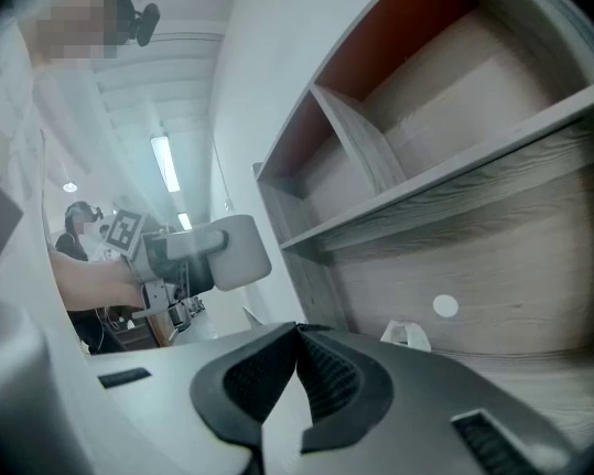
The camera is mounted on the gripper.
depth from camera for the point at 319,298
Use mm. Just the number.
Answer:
473
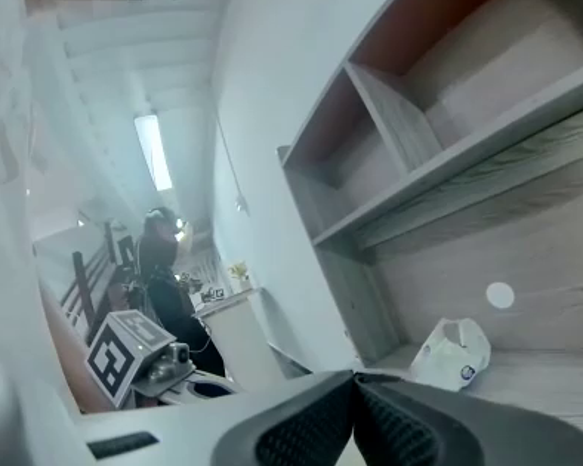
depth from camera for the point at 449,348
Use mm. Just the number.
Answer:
258
